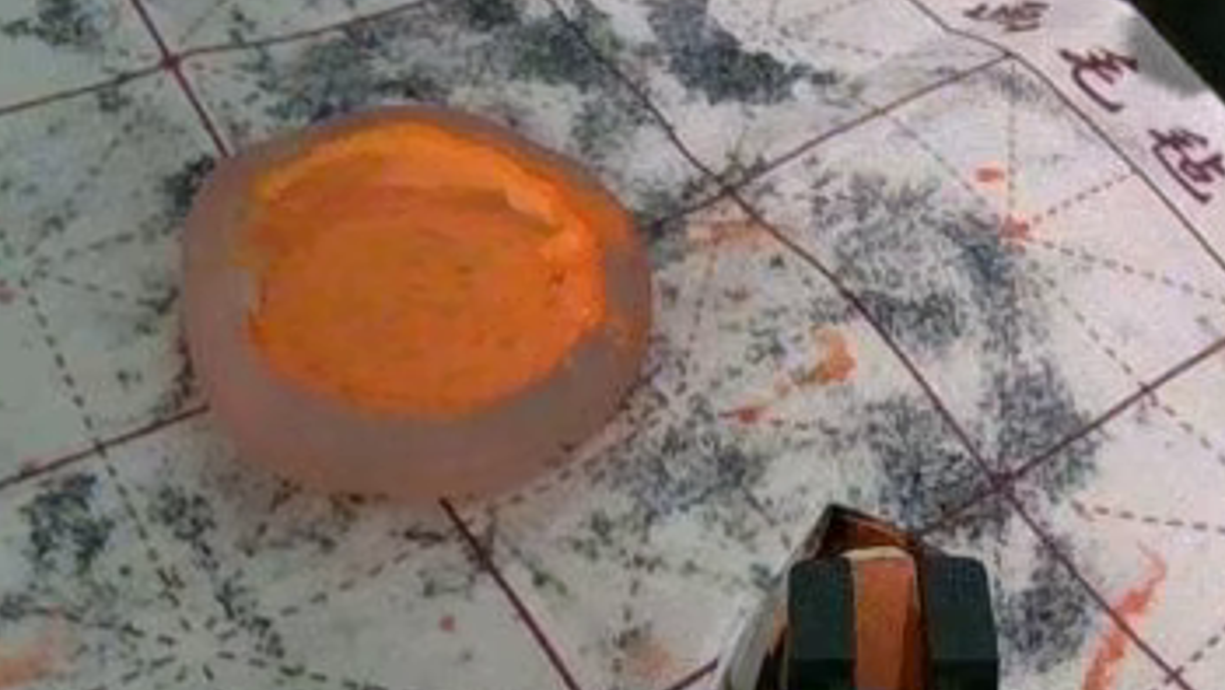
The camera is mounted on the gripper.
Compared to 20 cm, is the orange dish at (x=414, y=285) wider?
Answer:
no
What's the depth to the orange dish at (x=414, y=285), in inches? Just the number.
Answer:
11.1
